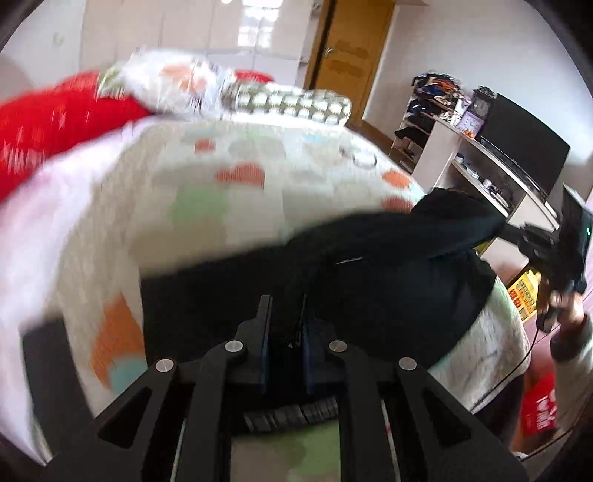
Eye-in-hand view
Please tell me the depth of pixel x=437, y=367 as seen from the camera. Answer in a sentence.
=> Looking through the camera, pixel x=437, y=367 is about 7.6 inches away.
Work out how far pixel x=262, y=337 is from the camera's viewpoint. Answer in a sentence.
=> The camera's distance to pixel x=262, y=337 comes out to 3.1 inches.
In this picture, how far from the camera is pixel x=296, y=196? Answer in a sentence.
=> Pixel x=296, y=196 appears at a camera distance of 14.3 inches.
